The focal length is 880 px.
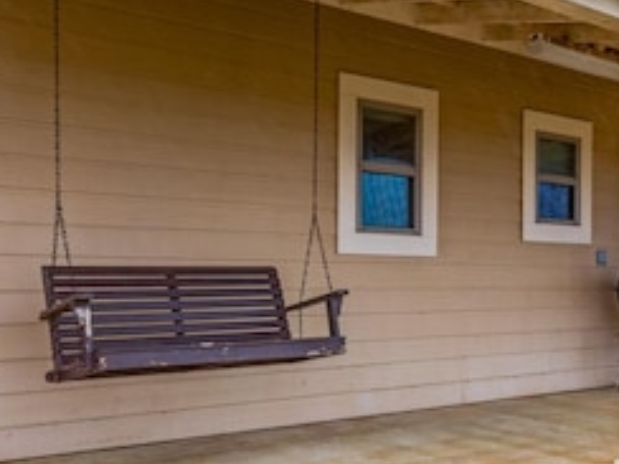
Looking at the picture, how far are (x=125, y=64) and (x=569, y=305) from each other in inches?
149

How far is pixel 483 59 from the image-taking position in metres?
5.98

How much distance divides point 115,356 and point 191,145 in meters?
1.62

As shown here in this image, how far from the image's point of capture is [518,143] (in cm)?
615

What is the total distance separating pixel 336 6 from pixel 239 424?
2.48 meters

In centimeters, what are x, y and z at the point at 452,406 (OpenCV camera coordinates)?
(95, 115, 565)

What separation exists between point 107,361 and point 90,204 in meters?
1.27

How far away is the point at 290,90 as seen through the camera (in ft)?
16.6

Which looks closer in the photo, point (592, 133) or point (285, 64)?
point (285, 64)

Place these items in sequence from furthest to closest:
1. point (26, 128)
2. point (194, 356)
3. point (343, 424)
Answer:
1. point (343, 424)
2. point (26, 128)
3. point (194, 356)

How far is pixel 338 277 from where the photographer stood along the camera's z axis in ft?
17.0

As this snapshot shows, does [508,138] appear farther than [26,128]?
Yes

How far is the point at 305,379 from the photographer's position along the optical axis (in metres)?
5.05

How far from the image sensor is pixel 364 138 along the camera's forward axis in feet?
17.8

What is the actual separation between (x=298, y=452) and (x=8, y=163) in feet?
6.25

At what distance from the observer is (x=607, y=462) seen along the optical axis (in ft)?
13.4

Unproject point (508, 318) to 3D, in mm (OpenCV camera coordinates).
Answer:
(1423, 612, 6085)

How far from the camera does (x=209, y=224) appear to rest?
473 cm

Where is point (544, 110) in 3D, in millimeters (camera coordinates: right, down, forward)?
(1738, -898, 6334)

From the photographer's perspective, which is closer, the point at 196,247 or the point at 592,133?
the point at 196,247

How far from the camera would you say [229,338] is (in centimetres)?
421

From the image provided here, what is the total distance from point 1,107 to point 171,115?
82cm

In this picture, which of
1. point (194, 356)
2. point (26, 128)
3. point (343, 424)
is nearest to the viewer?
point (194, 356)
